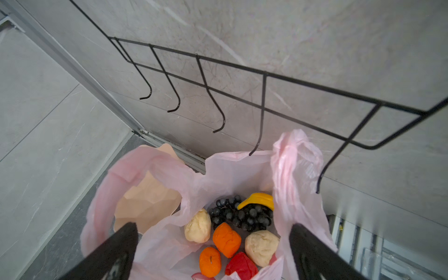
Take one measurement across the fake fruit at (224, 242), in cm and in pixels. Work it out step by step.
Physical size ~ 5.3 cm
Edges: (218, 249), (234, 231)
Apparent size = sqrt((234 - 218)**2 + (249 - 231)**2) = 24 px
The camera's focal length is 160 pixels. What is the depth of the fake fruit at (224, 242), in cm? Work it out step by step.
Depth = focal length * physical size / apparent size = 160 * 5.3 / 24 = 35.3 cm
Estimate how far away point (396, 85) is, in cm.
11.4
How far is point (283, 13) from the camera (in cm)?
11.6
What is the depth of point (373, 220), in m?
0.296
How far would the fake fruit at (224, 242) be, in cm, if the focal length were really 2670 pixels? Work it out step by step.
Depth = focal length * physical size / apparent size = 2670 * 5.3 / 24 = 589.6 cm
